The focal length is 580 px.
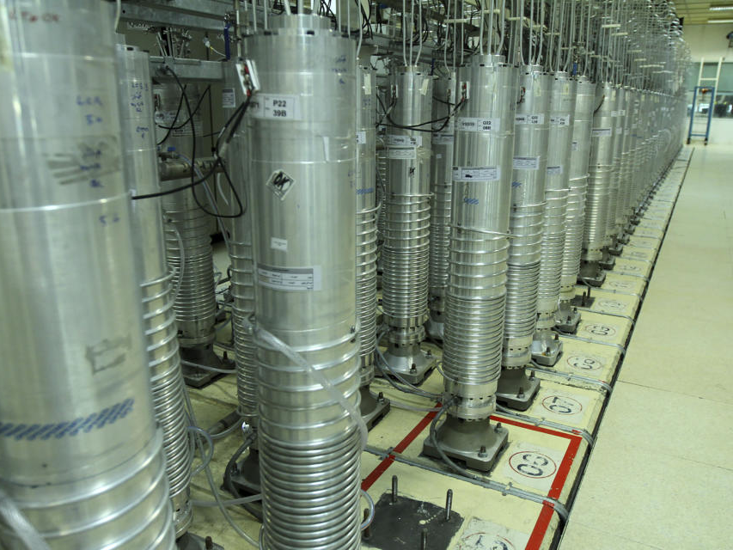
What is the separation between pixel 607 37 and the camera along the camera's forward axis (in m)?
5.00

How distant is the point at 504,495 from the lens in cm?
244

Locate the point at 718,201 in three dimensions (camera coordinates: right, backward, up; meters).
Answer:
(5.81, -9.39, 1.21)

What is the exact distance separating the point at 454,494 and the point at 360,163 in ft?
5.04

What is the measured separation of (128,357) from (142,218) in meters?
0.95

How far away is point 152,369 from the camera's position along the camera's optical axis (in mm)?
1850

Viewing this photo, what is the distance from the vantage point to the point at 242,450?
7.71 ft

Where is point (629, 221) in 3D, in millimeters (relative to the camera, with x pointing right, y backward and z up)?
(3307, -7196, 675)

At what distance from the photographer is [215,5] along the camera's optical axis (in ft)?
7.83

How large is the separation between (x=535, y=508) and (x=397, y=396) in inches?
44.3

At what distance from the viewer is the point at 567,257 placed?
13.9ft

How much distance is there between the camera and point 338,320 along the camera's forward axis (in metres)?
1.53

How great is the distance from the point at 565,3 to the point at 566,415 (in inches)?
109

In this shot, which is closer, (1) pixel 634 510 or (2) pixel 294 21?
(2) pixel 294 21

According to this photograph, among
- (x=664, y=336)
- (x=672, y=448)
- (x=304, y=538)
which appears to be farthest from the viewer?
(x=664, y=336)

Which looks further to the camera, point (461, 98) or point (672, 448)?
point (672, 448)

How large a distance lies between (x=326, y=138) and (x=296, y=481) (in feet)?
2.96

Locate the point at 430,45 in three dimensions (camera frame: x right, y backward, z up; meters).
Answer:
(0.53, -4.75, 1.89)

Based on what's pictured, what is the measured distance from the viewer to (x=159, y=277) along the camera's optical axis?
1.88 m

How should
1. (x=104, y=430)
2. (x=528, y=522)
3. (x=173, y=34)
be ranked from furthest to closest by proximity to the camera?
(x=173, y=34), (x=528, y=522), (x=104, y=430)

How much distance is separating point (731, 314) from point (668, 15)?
6.31m

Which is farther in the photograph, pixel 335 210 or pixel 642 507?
pixel 642 507

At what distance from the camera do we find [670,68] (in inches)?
396
